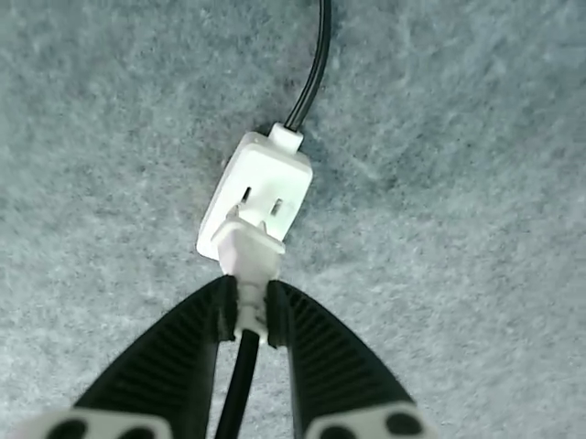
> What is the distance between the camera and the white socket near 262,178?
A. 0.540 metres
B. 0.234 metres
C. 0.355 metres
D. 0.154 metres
D.
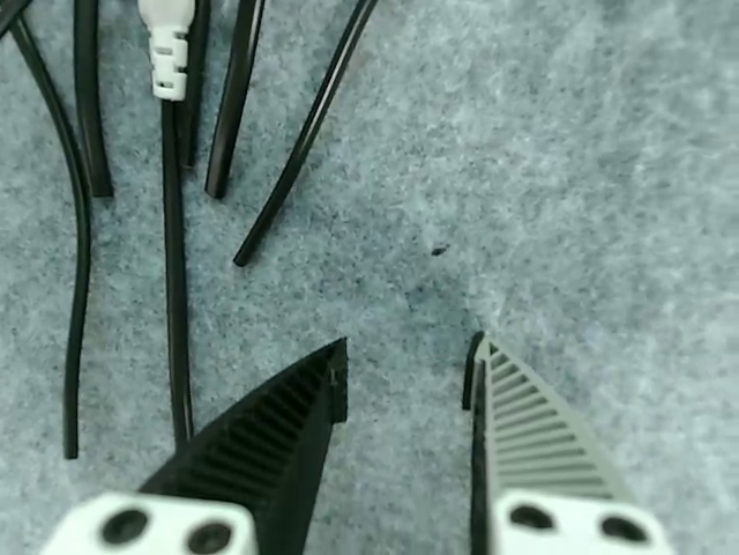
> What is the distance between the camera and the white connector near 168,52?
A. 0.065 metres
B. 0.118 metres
B.
